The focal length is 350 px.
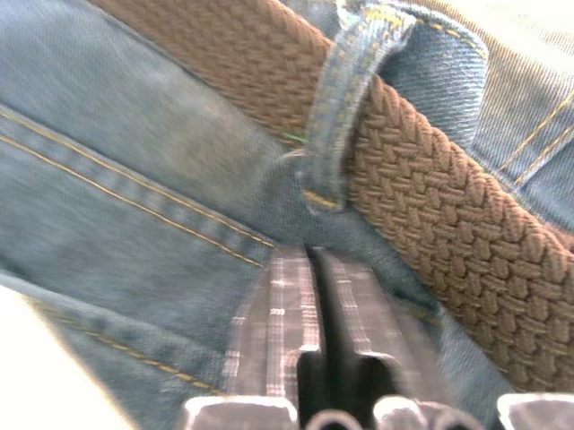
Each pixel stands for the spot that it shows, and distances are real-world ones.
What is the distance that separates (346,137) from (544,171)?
0.232 ft

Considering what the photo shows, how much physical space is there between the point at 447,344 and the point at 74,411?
0.313 ft

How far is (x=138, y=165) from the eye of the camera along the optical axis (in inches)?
4.11

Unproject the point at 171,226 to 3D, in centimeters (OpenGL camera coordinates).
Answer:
(-3.3, -0.4, -9.9)

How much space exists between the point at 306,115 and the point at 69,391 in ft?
0.30

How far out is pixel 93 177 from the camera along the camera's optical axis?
3.98 inches

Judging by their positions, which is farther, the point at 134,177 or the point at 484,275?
the point at 134,177

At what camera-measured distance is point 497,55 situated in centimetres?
12.1

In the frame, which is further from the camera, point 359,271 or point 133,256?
point 133,256

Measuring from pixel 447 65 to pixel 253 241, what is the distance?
0.07m

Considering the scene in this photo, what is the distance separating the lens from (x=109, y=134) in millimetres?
106

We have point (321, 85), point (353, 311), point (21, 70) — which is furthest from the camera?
point (21, 70)

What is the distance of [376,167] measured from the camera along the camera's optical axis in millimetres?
85

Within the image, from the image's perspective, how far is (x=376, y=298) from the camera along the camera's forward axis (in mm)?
67

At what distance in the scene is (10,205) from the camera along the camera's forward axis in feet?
0.32

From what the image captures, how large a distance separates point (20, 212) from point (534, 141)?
0.16 metres

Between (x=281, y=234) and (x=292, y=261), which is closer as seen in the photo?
(x=292, y=261)

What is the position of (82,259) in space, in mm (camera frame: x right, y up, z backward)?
(-58, -13, -98)

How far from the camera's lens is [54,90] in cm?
10.8

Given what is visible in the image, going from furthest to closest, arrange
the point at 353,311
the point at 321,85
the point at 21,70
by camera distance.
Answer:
1. the point at 21,70
2. the point at 321,85
3. the point at 353,311

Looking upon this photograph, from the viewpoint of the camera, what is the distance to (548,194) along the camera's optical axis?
10.7cm

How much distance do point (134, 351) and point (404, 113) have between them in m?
0.09

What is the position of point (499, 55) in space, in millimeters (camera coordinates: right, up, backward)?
(73, 54, -121)
